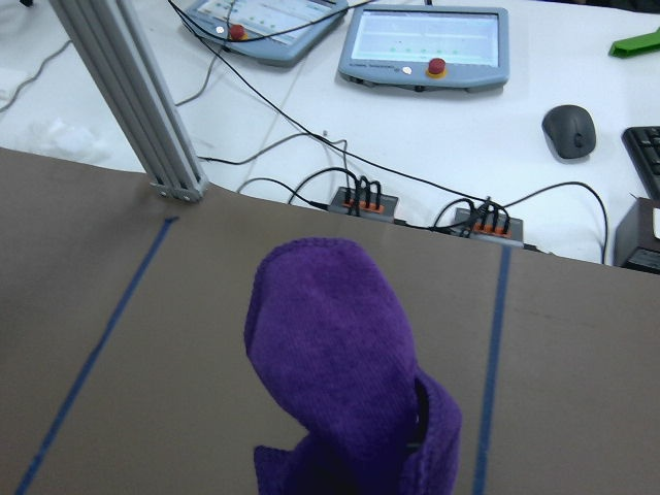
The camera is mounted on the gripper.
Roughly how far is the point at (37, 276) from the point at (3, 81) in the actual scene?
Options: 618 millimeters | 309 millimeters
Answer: 618 millimeters
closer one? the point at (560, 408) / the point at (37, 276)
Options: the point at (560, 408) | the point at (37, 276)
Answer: the point at (560, 408)
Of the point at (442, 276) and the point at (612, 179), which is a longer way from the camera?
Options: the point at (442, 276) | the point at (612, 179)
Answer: the point at (612, 179)
